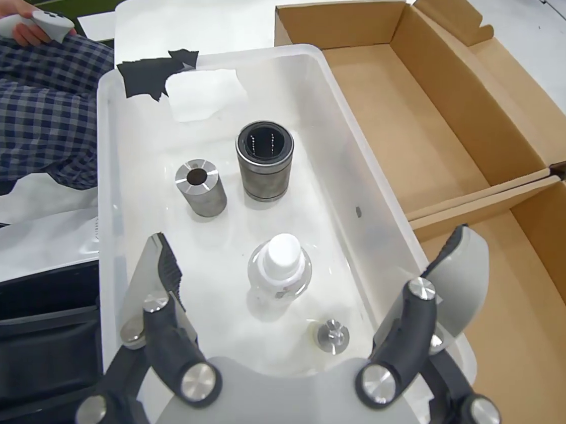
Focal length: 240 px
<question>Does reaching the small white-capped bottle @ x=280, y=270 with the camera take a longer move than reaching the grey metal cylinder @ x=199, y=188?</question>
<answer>no</answer>
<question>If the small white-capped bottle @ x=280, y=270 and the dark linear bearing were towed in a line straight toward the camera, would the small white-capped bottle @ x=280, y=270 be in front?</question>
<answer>yes</answer>
